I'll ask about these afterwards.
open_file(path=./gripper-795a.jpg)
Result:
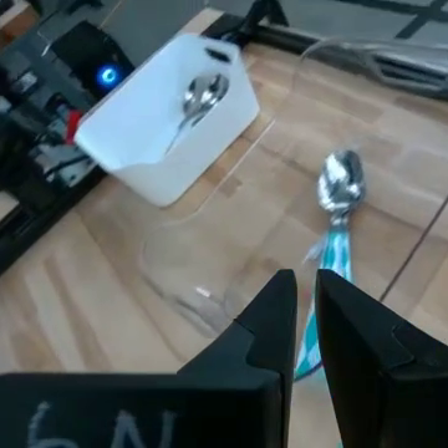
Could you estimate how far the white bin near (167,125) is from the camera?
56.0 centimeters
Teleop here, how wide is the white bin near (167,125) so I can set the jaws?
19.8 centimeters
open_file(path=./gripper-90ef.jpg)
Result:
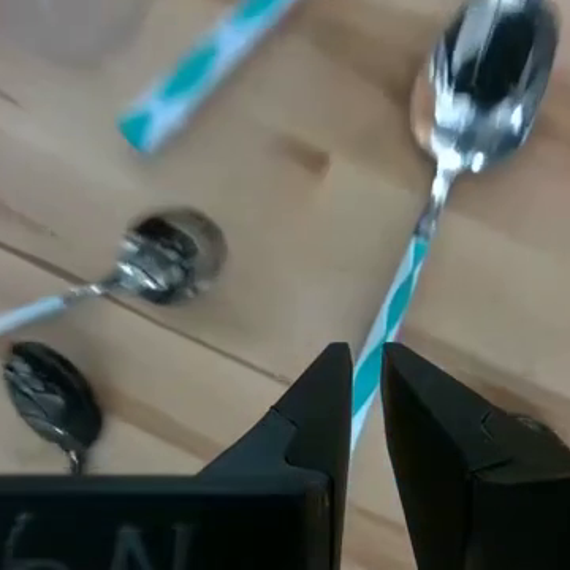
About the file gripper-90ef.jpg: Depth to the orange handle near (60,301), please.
20.3 centimeters
